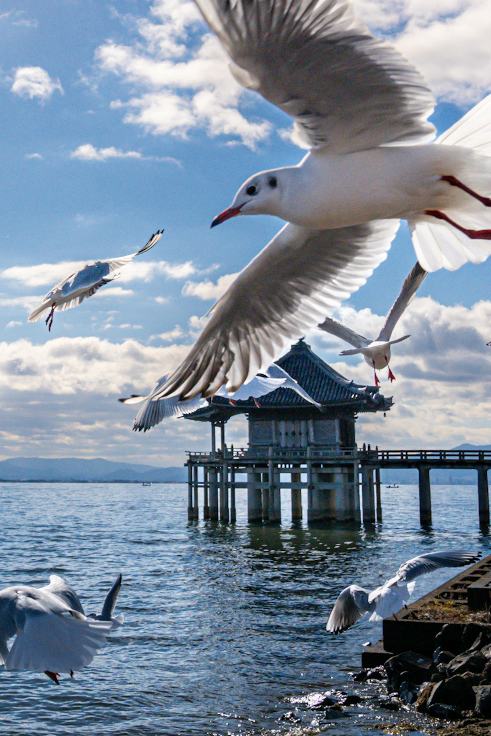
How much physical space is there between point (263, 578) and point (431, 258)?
2234cm

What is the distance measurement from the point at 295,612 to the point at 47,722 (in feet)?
27.5

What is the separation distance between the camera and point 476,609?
1219cm

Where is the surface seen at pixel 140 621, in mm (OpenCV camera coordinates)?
(-2143, 5095, 17812)

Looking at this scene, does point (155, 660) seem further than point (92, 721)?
Yes

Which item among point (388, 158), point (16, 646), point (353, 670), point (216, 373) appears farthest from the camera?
point (353, 670)

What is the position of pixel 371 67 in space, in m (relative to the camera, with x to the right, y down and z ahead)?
(0.38, -0.89, 2.52)

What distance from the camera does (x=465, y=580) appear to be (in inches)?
592

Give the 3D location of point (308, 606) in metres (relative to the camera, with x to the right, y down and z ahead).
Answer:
(1.31, 5.06, 19.03)

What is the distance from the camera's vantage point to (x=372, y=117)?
8.73 feet

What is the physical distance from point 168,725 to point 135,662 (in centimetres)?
342

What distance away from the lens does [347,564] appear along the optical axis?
27743 millimetres

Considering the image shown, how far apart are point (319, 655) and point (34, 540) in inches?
1110

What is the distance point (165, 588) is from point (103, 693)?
1107 centimetres

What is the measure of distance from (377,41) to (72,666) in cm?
453

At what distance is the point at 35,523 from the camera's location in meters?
54.6

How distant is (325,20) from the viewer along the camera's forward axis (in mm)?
2369

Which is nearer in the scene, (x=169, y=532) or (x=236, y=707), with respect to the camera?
(x=236, y=707)

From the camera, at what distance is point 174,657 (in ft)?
47.0

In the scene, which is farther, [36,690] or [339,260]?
[36,690]

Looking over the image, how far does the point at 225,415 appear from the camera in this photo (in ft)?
134

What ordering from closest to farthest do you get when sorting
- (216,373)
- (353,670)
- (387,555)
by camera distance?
(216,373) → (353,670) → (387,555)

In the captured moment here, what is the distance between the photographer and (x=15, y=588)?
21.1 feet
